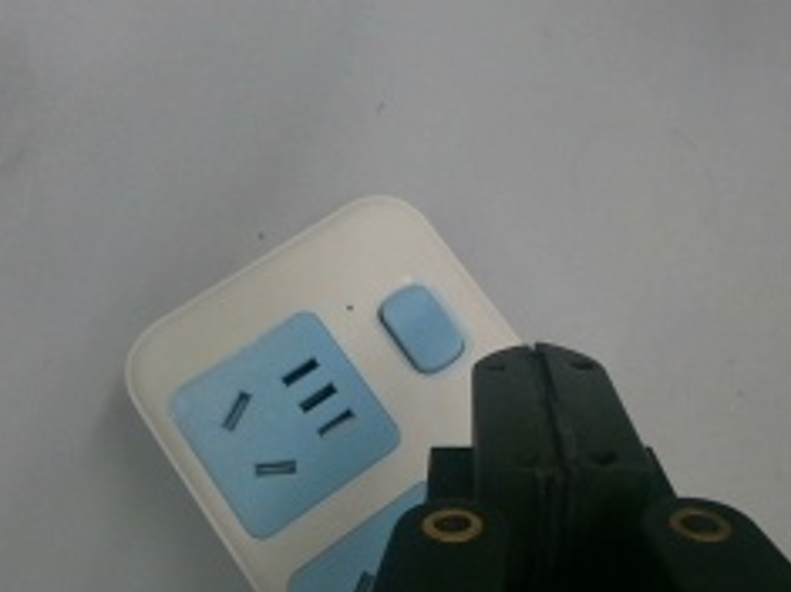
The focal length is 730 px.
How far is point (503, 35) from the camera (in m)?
0.206
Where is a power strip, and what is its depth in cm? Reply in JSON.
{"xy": [297, 378], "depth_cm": 14.6}
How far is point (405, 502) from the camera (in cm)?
14.1
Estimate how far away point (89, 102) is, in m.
0.191
